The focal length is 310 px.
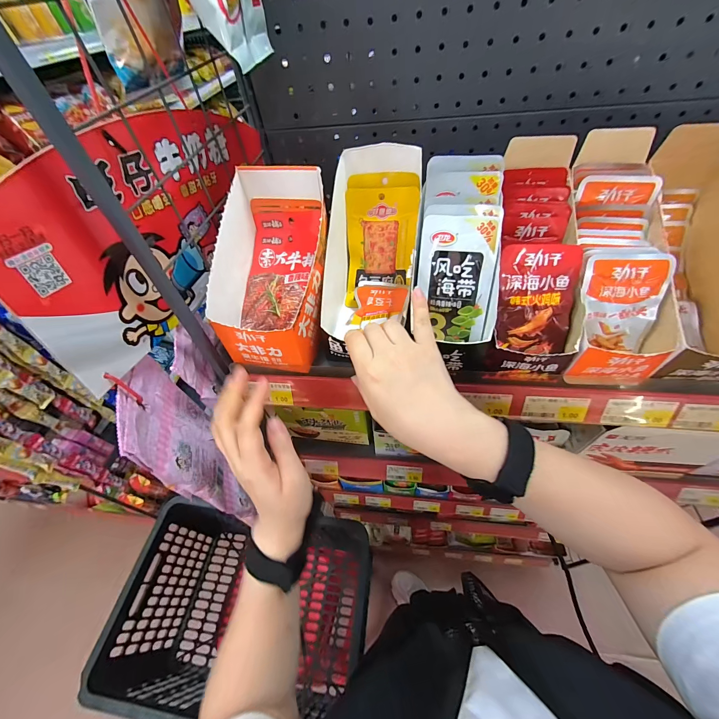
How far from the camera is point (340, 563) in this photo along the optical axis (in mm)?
812

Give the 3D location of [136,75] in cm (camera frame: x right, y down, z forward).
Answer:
(-19.1, -24.3, 26.2)

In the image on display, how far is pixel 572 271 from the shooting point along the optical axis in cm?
26.8

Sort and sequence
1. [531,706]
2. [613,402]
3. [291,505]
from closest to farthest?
[531,706]
[291,505]
[613,402]

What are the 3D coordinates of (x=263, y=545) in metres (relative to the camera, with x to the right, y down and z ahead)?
(-0.087, 0.168, 0.276)

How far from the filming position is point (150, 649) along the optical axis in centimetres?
68.6

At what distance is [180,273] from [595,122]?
0.505 metres

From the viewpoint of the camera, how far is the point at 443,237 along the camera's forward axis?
282 mm

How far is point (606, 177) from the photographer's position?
0.301 m

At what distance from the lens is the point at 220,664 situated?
0.926 feet

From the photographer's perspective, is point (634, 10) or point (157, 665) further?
point (157, 665)

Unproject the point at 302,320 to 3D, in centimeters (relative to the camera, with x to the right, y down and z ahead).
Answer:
(-5.6, -3.8, 29.6)

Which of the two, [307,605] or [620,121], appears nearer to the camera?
[620,121]

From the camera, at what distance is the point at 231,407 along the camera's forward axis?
25.3cm

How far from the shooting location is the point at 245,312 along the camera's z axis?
0.357 meters

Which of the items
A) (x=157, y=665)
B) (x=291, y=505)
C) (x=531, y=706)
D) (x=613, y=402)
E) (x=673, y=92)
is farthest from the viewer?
(x=157, y=665)

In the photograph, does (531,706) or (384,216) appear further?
(384,216)

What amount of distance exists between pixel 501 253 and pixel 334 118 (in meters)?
0.281

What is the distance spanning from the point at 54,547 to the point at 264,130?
6.849ft

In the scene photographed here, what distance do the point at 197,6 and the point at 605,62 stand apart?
0.394 meters

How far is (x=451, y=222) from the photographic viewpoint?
0.918 ft

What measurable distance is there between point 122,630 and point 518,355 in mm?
900

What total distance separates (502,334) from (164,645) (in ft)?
3.336
